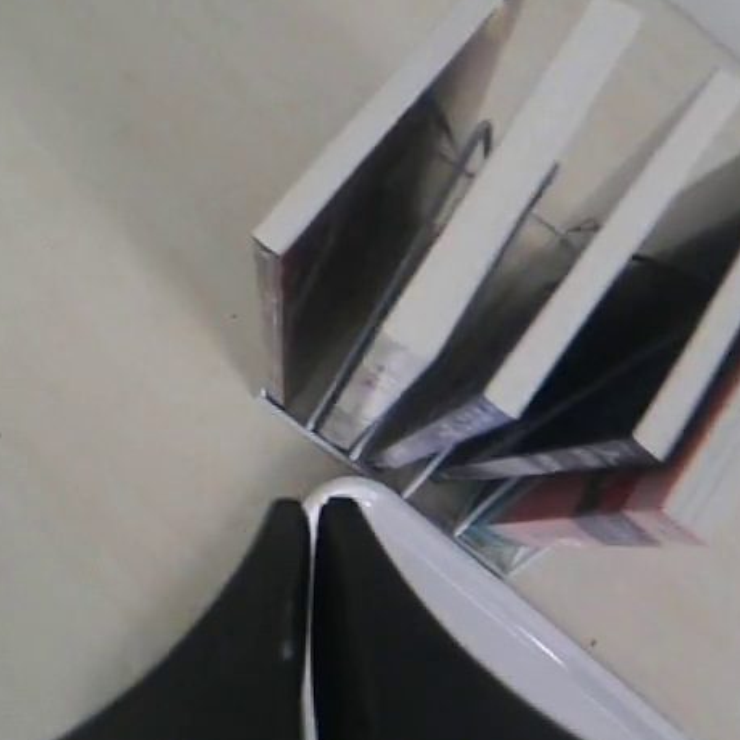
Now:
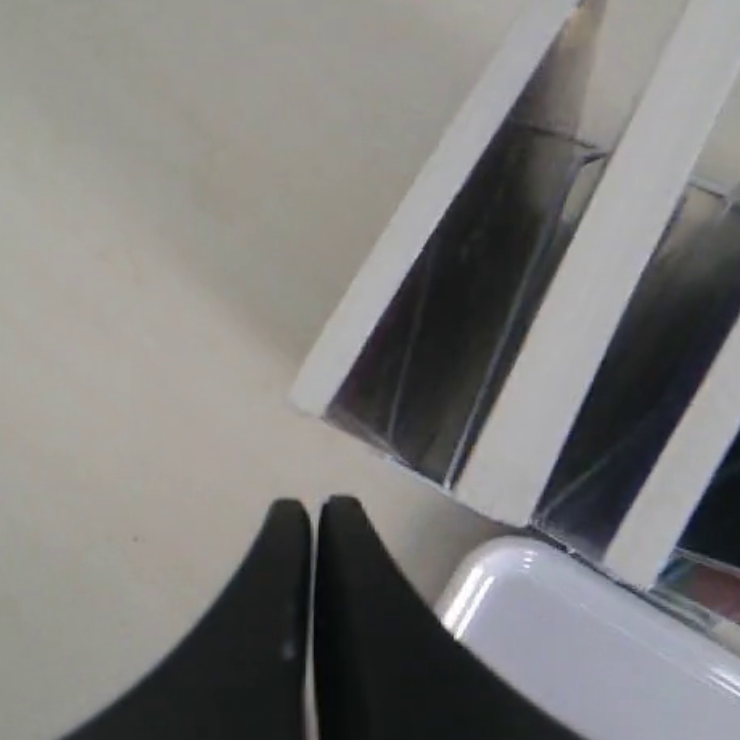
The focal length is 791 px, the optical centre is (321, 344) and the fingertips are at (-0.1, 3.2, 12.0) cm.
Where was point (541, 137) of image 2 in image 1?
[439, 134]
